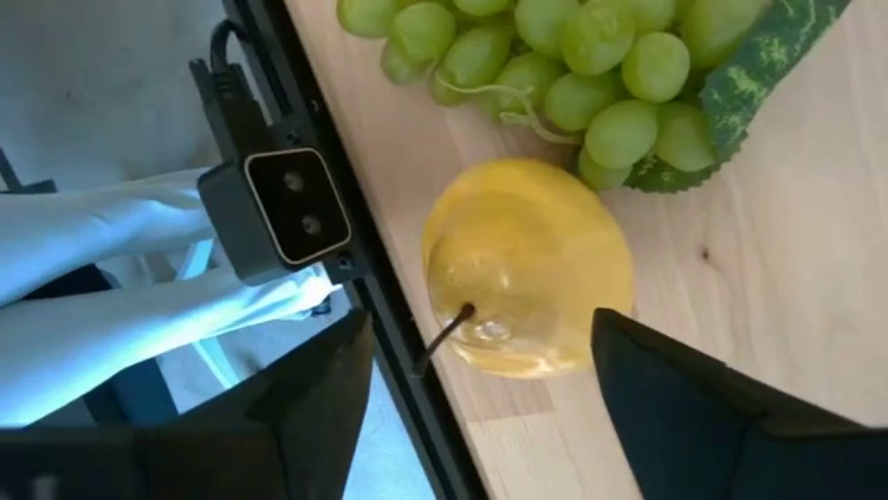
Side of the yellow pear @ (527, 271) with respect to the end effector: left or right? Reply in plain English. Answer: Right, that's it.
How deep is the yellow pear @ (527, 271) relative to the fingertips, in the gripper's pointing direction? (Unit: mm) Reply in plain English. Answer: 8 mm in the pointing direction.
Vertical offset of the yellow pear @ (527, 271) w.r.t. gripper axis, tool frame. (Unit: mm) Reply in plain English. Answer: About 11 mm up.
